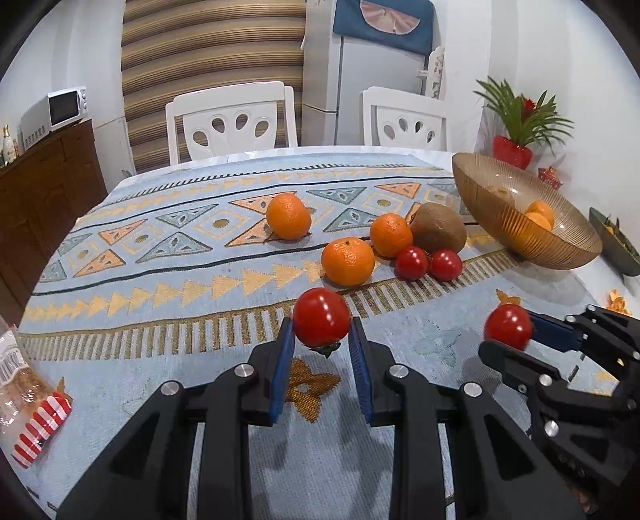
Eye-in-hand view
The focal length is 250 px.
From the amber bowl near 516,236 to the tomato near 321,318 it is 229 millimetres.
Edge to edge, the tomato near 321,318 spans 28 millimetres.
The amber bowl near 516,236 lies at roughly 198 millimetres from the camera.
